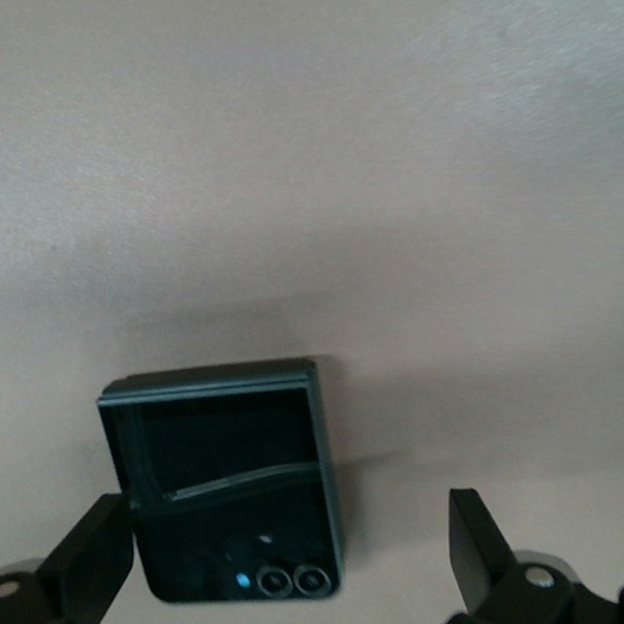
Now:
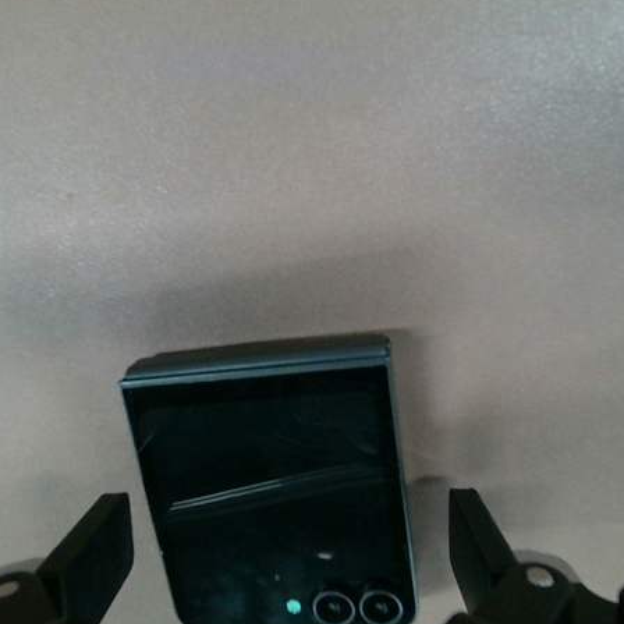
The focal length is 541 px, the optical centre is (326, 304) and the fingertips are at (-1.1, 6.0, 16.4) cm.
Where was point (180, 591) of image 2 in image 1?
[151, 568]
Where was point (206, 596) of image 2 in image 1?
[172, 573]
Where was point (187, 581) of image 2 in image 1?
[156, 561]
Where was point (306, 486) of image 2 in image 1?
[250, 486]
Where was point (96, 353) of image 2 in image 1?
[79, 373]
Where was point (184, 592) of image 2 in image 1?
[154, 570]
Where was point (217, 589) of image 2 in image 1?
[181, 567]
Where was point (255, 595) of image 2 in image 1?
[211, 571]
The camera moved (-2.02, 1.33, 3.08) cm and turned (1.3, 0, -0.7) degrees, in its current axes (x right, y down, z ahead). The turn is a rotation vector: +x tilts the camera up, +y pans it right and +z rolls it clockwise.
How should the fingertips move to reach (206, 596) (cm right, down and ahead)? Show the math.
Same point in image 1: (172, 573)
Lens distortion: small
With the camera's turn undone = (172, 573) rotated by (-1.3, 0, 0.7) degrees = (167, 587)
Shift in x = 167 - 206 = -39 px
Pixels from centre = 167 - 326 = -159 px
Depth = (focal length * move right - pixels from centre * move ahead) / shift = (541 * (-2.02) - (-159) * 3.08) / (-39) = (-1092.82 - (-489.72)) / (-39) = -603.1 / (-39) = 15.5 cm
Right of the camera = (x - centre x) * depth / focal length = (206 - 326) * 15.5 / 541 = -3.4 cm
Down from the camera = (y - centre y) * depth / focal length = (596 - 304) * 15.5 / 541 = 8.4 cm
Offset = (right, down, depth) - fingertips = (-3.4, 8.4, 15.5) - (-1.1, 6.0, 16.4) = (-2.3, 2.4, -0.9) cm
If I closed now, would that point be between the fingertips? no
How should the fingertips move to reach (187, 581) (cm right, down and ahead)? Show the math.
Same point in image 1: (156, 561)
Lens distortion: small
With the camera's turn undone = (156, 561) rotated by (-1.3, 0, 0.7) degrees = (151, 574)
Shift in x = 151 - 187 = -36 px
Pixels from centre = 151 - 326 = -175 px
Depth = (focal length * move right - pixels from centre * move ahead) / shift = (541 * (-2.02) - (-175) * 3.08) / (-36) = (-1092.82 - (-539)) / (-36) = -553.82 / (-36) = 15.4 cm
Right of the camera = (x - centre x) * depth / focal length = (187 - 326) * 15.4 / 541 = -4.0 cm
Down from the camera = (y - centre y) * depth / focal length = (581 - 304) * 15.4 / 541 = 7.9 cm
Offset = (right, down, depth) - fingertips = (-4.0, 7.9, 15.4) - (-1.1, 6.0, 16.4) = (-2.9, 1.9, -1.0) cm
If I closed now, would that point be between the fingertips? maybe
